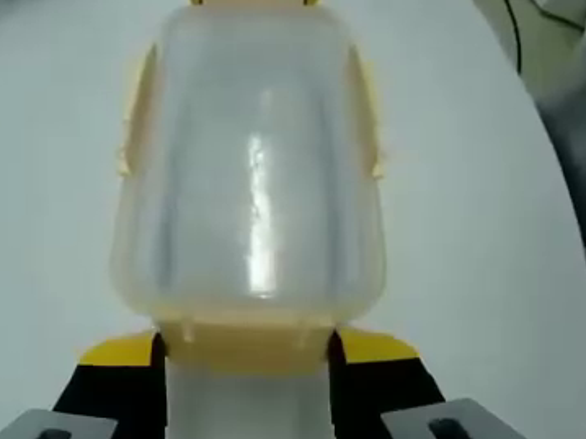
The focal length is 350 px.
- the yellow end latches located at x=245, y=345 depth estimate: 0.119 metres
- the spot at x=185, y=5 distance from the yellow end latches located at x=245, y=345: 0.311 metres
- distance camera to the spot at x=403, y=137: 0.243 metres
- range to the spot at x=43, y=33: 0.261 metres
